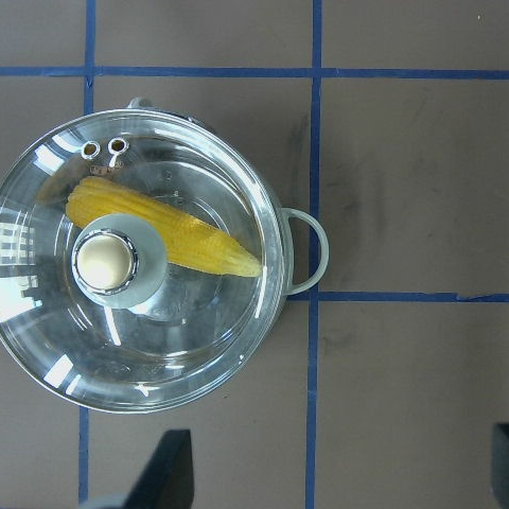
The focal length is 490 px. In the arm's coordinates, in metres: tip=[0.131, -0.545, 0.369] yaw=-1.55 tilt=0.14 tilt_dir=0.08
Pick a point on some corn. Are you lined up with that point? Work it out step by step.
Corn: pixel (198, 246)
Where the gripper would land: (317, 324)
Error right in the image ≈ -0.105 m
Error up in the image ≈ 0.079 m
Image right, in the arm's axes = (cos(yaw), sin(yaw)) = (cos(-1.55), sin(-1.55)) = (0.021, -1.000)
Image up, in the arm's axes = (-sin(yaw), cos(yaw)) = (1.000, 0.021)
Move = error right * image right + error up * image up = -0.105 * (0.021, -1.000) + 0.079 * (1.000, 0.021) = (0.077, 0.107) m
Goal = tip + move = (0.131, -0.545) + (0.077, 0.107) = (0.208, -0.438) m
Distance to move = sqrt(0.077^2 + 0.107^2) = 0.132 m
Lined up (within 0.02 m)? 0.132 >= 0.02, so no
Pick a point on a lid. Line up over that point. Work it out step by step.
Lid: pixel (121, 329)
Where the gripper would land: (317, 324)
Error right in the image ≈ -0.190 m
Error up in the image ≈ 0.004 m
Image right, in the arm's axes = (cos(yaw), sin(yaw)) = (cos(-1.55), sin(-1.55)) = (0.021, -1.000)
Image up, in the arm's axes = (-sin(yaw), cos(yaw)) = (1.000, 0.021)
Move = error right * image right + error up * image up = -0.190 * (0.021, -1.000) + 0.004 * (1.000, 0.021) = (0.000, 0.190) m
Goal = tip + move = (0.131, -0.545) + (0.000, 0.190) = (0.131, -0.355) m
Distance to move = sqrt(0.000^2 + 0.190^2) = 0.190 m
Lined up before moving (within 0.02 m)? 0.190 >= 0.02, so no
